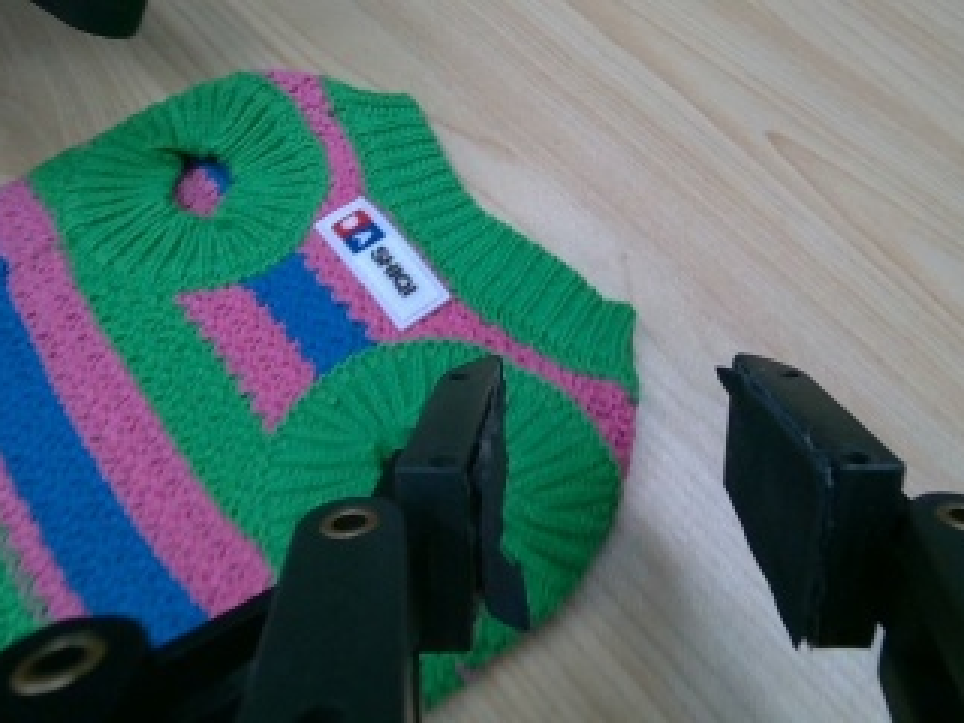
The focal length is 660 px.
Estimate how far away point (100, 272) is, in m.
0.15
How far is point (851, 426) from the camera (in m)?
0.07
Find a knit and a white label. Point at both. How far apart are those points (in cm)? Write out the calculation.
Knit: at (179, 375), depth ≈ 14.2 cm
White label: at (378, 257), depth ≈ 15.5 cm
Offset across the image ≈ 4.8 cm
Depth offset = 15.5 - 14.2 = 1.3 cm
Straight-line distance = sqrt(offset across the image^2 + depth offset^2) = sqrt(4.8^2 + 1.3^2) = 5.0 cm
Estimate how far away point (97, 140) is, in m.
0.17
